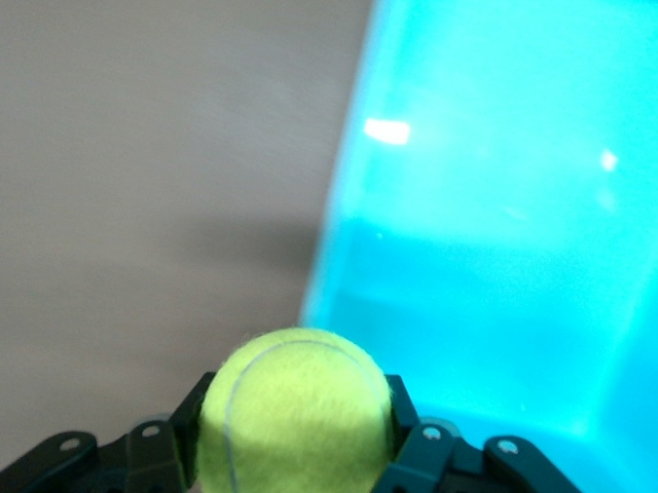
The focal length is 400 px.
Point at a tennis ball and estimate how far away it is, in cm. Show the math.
Position in the image: (295, 416)
Edges: (202, 410), (390, 410)
Size in pixels = 390 - 202 = 188 px
Physical size: about 6.1 cm
Depth = focal length * physical size / size in pixels = 400 * 6.1 / 188 = 13.0 cm
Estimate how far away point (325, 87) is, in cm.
25.3
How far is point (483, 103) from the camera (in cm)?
25.6
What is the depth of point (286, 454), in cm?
11.5
